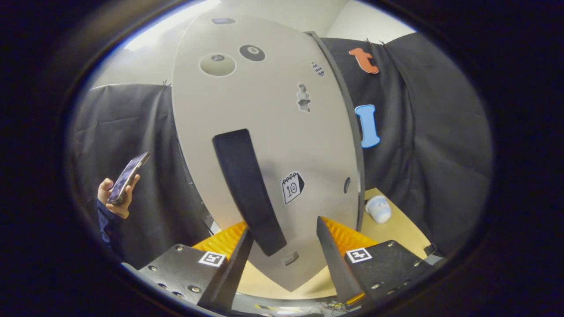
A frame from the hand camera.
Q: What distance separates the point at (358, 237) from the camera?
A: It's about 3.6 in away.
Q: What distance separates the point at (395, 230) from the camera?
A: It's about 18.6 in away.
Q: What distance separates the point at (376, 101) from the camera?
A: It's about 28.0 in away.
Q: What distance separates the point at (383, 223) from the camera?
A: It's about 21.6 in away.
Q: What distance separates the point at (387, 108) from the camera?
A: It's about 28.1 in away.
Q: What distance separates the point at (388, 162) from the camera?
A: It's about 33.4 in away.
